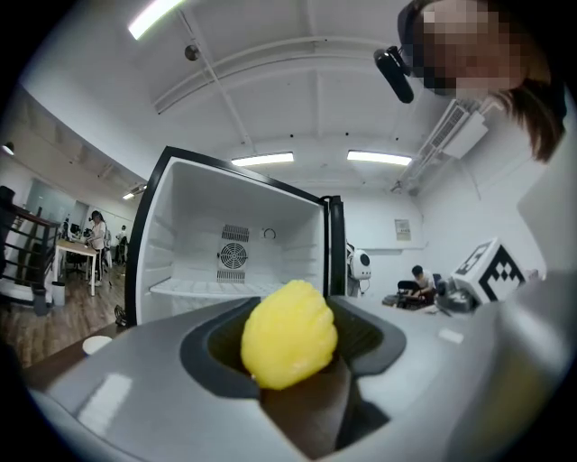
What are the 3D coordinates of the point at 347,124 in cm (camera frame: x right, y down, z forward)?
(107.1, -200.7, 208.1)

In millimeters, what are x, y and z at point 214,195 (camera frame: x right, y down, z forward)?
(-202, -91, 325)

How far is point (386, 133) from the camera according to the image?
2057 mm

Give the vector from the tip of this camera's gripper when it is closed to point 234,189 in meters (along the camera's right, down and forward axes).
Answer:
(-0.141, -0.150, 0.191)

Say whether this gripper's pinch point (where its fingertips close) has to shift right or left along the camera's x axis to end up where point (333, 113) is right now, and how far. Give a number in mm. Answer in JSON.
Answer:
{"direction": "right", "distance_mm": 741}

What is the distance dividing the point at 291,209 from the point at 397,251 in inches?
153.36

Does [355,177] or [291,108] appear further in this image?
[355,177]

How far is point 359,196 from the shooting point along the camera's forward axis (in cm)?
356.3

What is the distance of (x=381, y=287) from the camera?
2.88 m

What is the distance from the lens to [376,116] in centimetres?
180.5

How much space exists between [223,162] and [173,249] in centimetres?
26.5

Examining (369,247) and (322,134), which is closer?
(322,134)

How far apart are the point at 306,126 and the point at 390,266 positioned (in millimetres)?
3766

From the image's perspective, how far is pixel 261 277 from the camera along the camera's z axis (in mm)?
465

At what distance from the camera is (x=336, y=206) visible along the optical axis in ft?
1.21

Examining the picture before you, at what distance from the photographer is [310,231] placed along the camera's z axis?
40.0 centimetres

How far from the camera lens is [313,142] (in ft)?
8.39

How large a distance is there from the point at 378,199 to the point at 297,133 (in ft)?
9.20

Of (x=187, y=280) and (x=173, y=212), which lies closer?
(x=173, y=212)

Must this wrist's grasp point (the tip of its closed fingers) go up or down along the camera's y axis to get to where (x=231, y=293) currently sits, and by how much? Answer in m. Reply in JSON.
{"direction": "down", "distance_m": 0.092}

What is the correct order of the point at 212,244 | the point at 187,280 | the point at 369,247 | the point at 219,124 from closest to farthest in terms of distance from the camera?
the point at 187,280, the point at 212,244, the point at 219,124, the point at 369,247

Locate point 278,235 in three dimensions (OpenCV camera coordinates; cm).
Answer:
(-5.0, 2.4, 53.0)

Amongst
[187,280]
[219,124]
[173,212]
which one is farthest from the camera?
[219,124]

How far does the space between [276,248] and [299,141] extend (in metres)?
2.83

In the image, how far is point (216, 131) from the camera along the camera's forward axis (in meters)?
2.27

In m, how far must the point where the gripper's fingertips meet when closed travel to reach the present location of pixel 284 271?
0.38

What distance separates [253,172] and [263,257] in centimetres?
30.3
